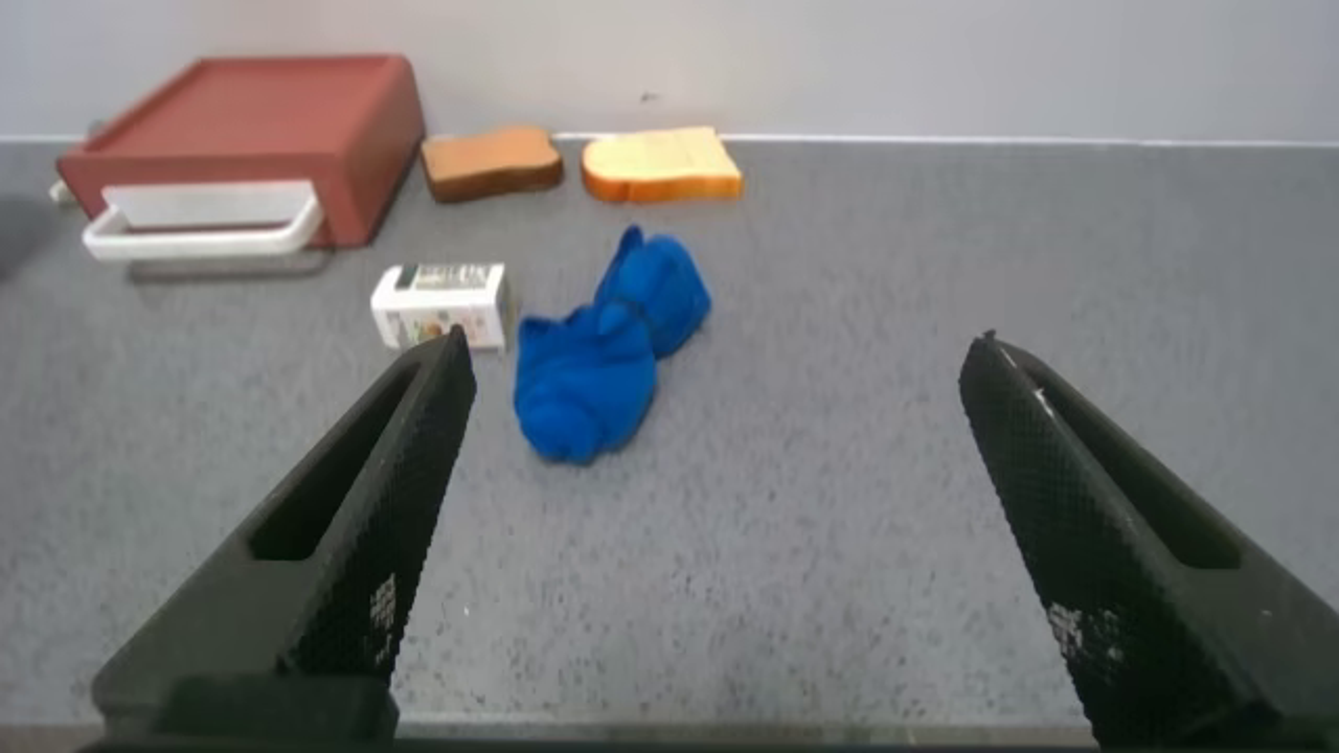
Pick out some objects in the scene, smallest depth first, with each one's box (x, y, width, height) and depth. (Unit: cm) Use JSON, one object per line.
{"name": "blue cloth", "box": [515, 305, 140, 159], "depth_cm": 34.6}
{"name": "blue cloth", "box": [594, 226, 117, 132], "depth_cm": 40.4}
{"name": "small white box", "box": [370, 264, 143, 85], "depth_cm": 41.0}
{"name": "red box", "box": [56, 54, 369, 193], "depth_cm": 51.2}
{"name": "brown bread slice", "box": [423, 128, 140, 75], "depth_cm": 58.7}
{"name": "yellow bread slice", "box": [582, 128, 161, 75], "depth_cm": 59.1}

